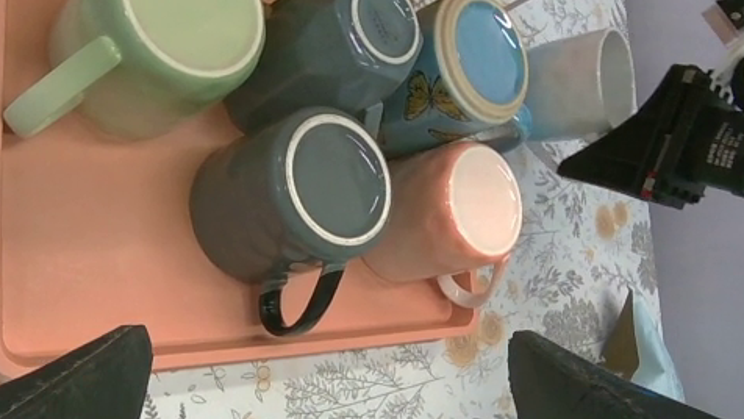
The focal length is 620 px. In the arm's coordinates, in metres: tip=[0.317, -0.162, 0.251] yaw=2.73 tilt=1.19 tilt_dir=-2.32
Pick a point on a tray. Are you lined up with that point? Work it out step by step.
Tray: at (80, 243)
Spot straight below the gripper: (56, 365)
Error right in the picture ≈ 0.002 m
Error up in the picture ≈ 0.064 m
Picture right, in the arm's axes = (cos(yaw), sin(yaw)) = (cos(2.73), sin(2.73)) = (-0.916, 0.400)
Picture up, in the arm's axes = (-sin(yaw), cos(yaw)) = (-0.400, -0.916)
Move = error right × picture right + error up × picture up = 0.002 × (-0.916, 0.400) + 0.064 × (-0.400, -0.916) = (-0.027, -0.058) m
Target = tip + move = (0.317, -0.162) + (-0.027, -0.058) = (0.290, -0.220) m
Distance to move = √((-0.027)² + (-0.058)²) = 0.064 m
Lined up (within 0.02 m)? 0.064 ≥ 0.02, so no
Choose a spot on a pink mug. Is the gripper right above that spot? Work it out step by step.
Pink mug: at (455, 222)
Spot straight below the gripper: (56, 365)
Error right in the picture ≈ 0.192 m
Error up in the picture ≈ 0.088 m
Picture right, in the arm's axes = (cos(yaw), sin(yaw)) = (cos(2.73), sin(2.73)) = (-0.916, 0.400)
Picture up, in the arm's axes = (-sin(yaw), cos(yaw)) = (-0.400, -0.916)
Move = error right × picture right + error up × picture up = 0.192 × (-0.916, 0.400) + 0.088 × (-0.400, -0.916) = (-0.211, -0.004) m
Target = tip + move = (0.317, -0.162) + (-0.211, -0.004) = (0.106, -0.166) m
Distance to move = √((-0.211)² + (-0.004)²) = 0.211 m
Lined up (within 0.02 m)? 0.211 ≥ 0.02, so no
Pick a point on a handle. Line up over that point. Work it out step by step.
Handle: at (49, 99)
Spot straight below the gripper: (56, 365)
Error right in the picture ≈ -0.033 m
Error up in the picture ≈ 0.115 m
Picture right, in the arm's axes = (cos(yaw), sin(yaw)) = (cos(2.73), sin(2.73)) = (-0.916, 0.400)
Picture up, in the arm's axes = (-sin(yaw), cos(yaw)) = (-0.400, -0.916)
Move = error right × picture right + error up × picture up = -0.033 × (-0.916, 0.400) + 0.115 × (-0.400, -0.916) = (-0.016, -0.119) m
Target = tip + move = (0.317, -0.162) + (-0.016, -0.119) = (0.301, -0.281) m
Distance to move = √((-0.016)² + (-0.119)²) = 0.120 m
Lined up to begin with (within 0.02 m)? 0.120 ≥ 0.02, so no
